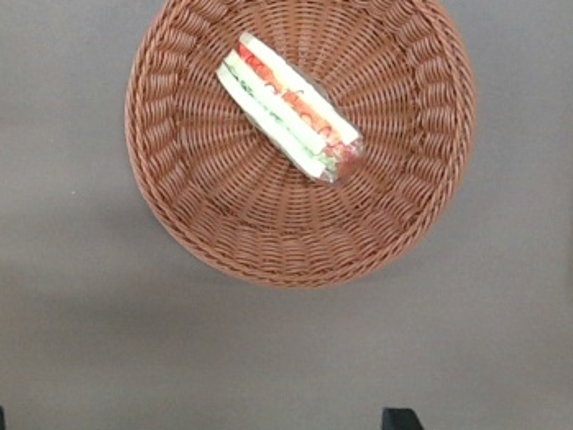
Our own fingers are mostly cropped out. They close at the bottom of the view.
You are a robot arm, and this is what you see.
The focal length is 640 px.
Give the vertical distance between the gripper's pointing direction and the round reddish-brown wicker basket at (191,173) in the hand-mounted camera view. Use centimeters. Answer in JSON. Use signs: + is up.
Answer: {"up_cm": 1.8}
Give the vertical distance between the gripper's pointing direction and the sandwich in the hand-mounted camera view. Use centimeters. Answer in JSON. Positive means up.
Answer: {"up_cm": 7.6}
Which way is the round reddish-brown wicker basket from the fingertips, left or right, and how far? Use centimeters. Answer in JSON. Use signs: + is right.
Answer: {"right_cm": -3.6}
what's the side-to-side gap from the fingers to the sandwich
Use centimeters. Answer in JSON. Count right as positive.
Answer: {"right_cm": 4.7}
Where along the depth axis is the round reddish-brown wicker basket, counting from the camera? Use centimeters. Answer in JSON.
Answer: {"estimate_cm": 59.0}
